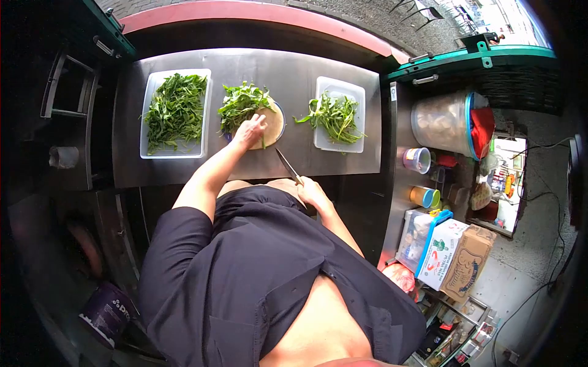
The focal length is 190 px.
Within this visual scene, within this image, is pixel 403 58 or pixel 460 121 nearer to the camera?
pixel 460 121

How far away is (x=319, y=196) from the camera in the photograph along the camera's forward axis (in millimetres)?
570

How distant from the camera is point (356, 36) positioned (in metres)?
0.771

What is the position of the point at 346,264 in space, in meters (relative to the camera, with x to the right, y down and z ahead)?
(0.084, 0.133, 0.282)

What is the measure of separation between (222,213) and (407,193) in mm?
1068

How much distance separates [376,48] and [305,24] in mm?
452

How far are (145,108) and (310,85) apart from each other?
2.359 ft

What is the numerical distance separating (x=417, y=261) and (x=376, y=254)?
1.003 ft

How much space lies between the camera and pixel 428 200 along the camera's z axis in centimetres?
100.0

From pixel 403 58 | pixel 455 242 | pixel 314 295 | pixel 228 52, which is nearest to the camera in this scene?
pixel 314 295

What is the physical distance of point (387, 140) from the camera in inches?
38.50

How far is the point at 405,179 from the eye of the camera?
1036 millimetres

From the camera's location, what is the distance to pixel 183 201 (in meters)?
0.313

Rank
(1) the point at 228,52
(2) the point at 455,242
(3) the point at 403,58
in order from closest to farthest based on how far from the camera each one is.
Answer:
(1) the point at 228,52, (2) the point at 455,242, (3) the point at 403,58

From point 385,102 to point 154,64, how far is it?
1.193 m

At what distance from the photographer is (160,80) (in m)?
0.535

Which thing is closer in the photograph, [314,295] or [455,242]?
[314,295]

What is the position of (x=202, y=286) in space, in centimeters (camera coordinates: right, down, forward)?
(-10.3, 11.3, 16.6)

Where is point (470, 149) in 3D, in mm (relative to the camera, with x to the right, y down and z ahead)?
(832, -159, 593)

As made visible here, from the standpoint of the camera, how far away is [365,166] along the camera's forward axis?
119.1 centimetres

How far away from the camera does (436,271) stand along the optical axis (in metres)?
0.773

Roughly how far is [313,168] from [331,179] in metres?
0.862

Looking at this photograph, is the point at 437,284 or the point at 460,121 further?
the point at 437,284
